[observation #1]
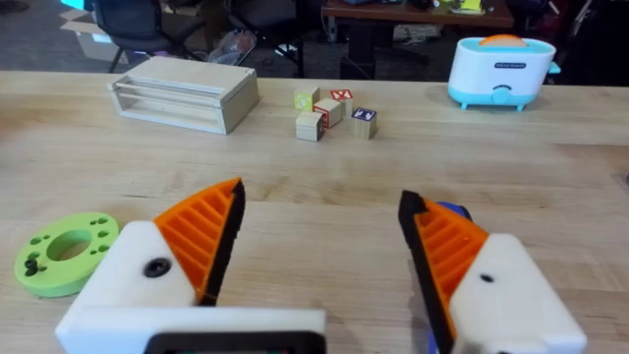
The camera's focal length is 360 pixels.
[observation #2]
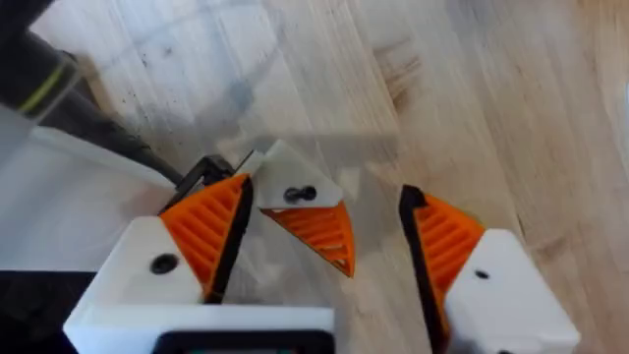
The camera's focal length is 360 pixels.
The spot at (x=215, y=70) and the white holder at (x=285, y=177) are 21 cm apart.
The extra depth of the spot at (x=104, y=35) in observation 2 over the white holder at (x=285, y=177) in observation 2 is 15 cm.
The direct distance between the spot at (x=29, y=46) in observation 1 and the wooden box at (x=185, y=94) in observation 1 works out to 373 cm.
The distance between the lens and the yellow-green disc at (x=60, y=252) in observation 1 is 34 cm.
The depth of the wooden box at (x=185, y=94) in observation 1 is 52 cm.
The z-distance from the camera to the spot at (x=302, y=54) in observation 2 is 38 cm.
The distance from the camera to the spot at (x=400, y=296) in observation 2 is 41 cm.
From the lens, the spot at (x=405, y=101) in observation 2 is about 39 cm away.
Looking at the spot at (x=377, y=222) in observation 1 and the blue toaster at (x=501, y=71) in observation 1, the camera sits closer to the spot at (x=377, y=222) in observation 1.
